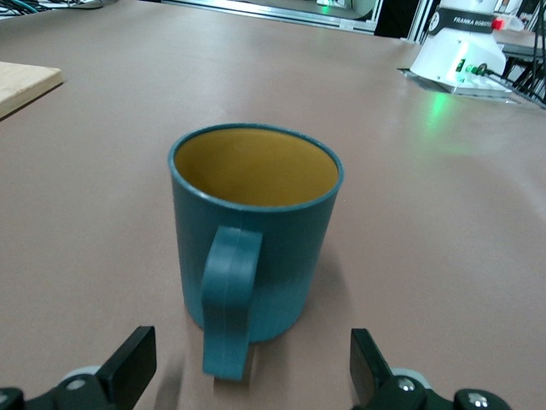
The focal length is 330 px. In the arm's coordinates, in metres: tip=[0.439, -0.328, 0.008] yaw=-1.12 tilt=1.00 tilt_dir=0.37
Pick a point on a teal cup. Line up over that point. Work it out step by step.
Teal cup: pixel (257, 185)
Where the gripper would land: (255, 333)
Error right in the picture ~ -0.004 m
Error up in the picture ~ 0.076 m
Picture right, in the arm's axes = (cos(yaw), sin(yaw)) = (cos(-1.12), sin(-1.12)) = (0.436, -0.900)
Picture up, in the arm's axes = (-sin(yaw), cos(yaw)) = (0.900, 0.436)
Move = error right * picture right + error up * picture up = -0.004 * (0.436, -0.900) + 0.076 * (0.900, 0.436) = (0.067, 0.037) m
New position = tip + move = (0.439, -0.328) + (0.067, 0.037) = (0.506, -0.291) m
Length of the move = sqrt(0.067**2 + 0.037**2) = 0.077 m
Already lined up (within 0.02 m)? 0.077 >= 0.02, so no
